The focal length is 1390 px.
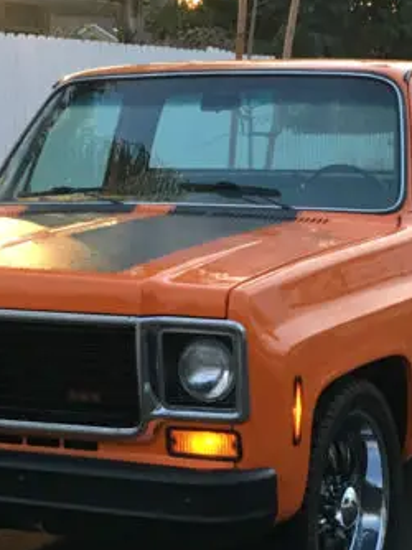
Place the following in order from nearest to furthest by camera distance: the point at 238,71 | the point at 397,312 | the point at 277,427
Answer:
1. the point at 277,427
2. the point at 397,312
3. the point at 238,71

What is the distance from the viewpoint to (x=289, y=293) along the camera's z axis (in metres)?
4.09

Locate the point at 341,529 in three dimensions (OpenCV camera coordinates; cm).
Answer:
(45, 84, 457)

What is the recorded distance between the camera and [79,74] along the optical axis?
6.05 m

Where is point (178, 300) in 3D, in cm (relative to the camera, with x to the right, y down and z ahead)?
(-8, 7, 389)

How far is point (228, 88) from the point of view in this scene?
5604mm

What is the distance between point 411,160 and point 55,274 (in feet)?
5.56

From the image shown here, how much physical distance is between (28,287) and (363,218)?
1479mm

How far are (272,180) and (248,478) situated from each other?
1719 millimetres

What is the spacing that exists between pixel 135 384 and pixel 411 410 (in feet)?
4.25

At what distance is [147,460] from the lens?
3.96 m

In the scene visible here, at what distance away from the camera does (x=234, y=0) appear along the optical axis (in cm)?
1947

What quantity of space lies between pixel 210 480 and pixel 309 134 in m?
1.93

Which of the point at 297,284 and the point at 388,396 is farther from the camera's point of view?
the point at 388,396

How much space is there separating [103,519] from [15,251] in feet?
3.17

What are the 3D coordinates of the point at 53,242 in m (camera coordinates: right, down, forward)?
(-0.50, -0.11, 4.61)

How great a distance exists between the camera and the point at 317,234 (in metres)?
4.74

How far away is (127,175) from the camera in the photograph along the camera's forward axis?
5.56 m

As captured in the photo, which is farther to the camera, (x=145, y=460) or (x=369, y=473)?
(x=369, y=473)

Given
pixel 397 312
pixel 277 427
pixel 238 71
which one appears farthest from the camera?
pixel 238 71

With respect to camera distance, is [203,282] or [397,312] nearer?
[203,282]

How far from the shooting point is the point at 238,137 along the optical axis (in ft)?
18.0

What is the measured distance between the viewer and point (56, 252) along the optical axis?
14.4ft
